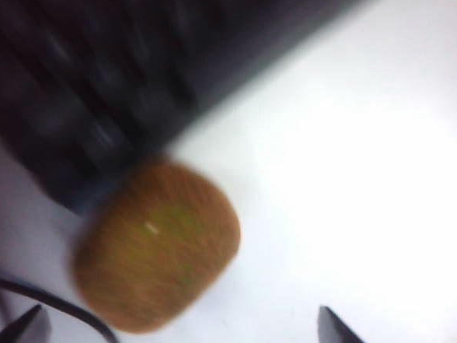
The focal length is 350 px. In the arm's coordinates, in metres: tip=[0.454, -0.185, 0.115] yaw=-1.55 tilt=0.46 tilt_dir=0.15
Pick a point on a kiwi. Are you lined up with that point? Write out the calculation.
Kiwi: pixel (158, 243)
Spot straight below the gripper: (195, 269)
Error right in the image ≈ -0.013 m
Error up in the image ≈ 0.010 m
Image right, in the arm's axes = (cos(yaw), sin(yaw)) = (cos(-1.55), sin(-1.55)) = (0.021, -1.000)
Image up, in the arm's axes = (-sin(yaw), cos(yaw)) = (1.000, 0.021)
Move = error right × image right + error up × image up = -0.013 × (0.021, -1.000) + 0.010 × (1.000, 0.021) = (0.010, 0.013) m
Goal = tip + move = (0.454, -0.185) + (0.010, 0.013) = (0.464, -0.172) m
Length of the move = √(0.010² + 0.013²) = 0.016 m
Lined up (within 0.02 m)? 0.016 < 0.02, so yes
